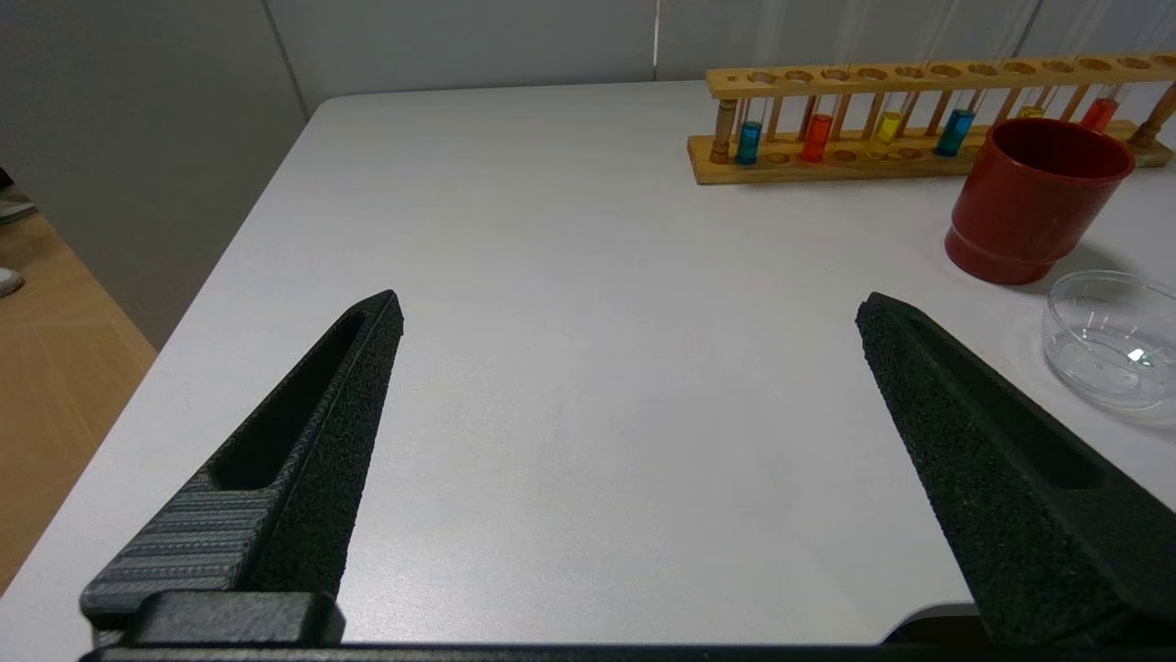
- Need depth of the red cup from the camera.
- 388 millimeters.
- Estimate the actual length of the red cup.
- 115 millimeters.
